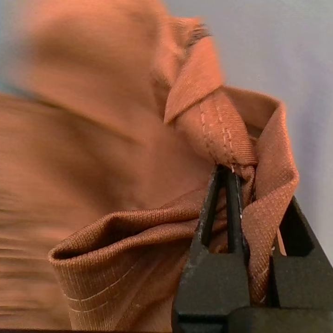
The distance from the surface at (329, 105) to the surface at (37, 168) is 232 mm.
The distance from the surface at (104, 123) to the surface at (313, 111) is 167 mm.
The distance from the surface at (138, 134) to the surface at (323, 149) is 152 mm.
The surface at (138, 134) sits 203 mm from the camera.
The distance between the lens and the surface at (37, 168) is 208 mm.
